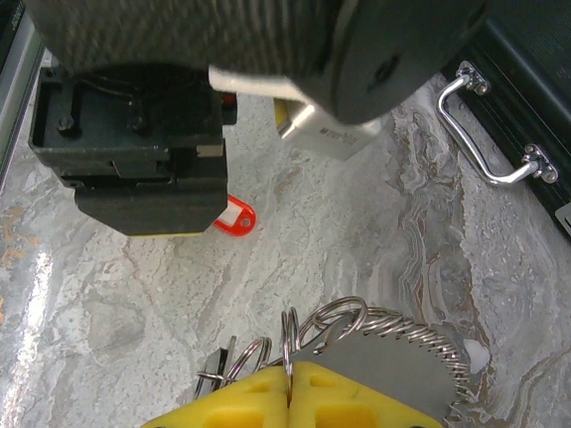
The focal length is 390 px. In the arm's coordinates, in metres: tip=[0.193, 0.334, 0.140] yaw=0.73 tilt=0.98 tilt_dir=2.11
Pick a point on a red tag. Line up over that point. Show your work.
Red tag: at (235, 216)
Going straight down, the gripper lands at: (225, 423)
Offset right in the picture ≈ -0.002 m
Offset up in the picture ≈ 0.117 m
Picture right, in the arm's axes = (cos(yaw), sin(yaw)) = (cos(0.73), sin(0.73)) = (0.745, 0.667)
Picture up, in the arm's axes = (-sin(yaw), cos(yaw)) = (-0.667, 0.745)
Move = offset right × picture right + offset up × picture up = -0.002 × (0.745, 0.667) + 0.117 × (-0.667, 0.745) = (-0.080, 0.086) m
Goal = tip + move = (0.193, 0.334) + (-0.080, 0.086) = (0.113, 0.420) m
Length of the move = √((-0.080)² + 0.086²) = 0.117 m
Lined up before the move (within 0.02 m)? 0.117 ≥ 0.02, so no
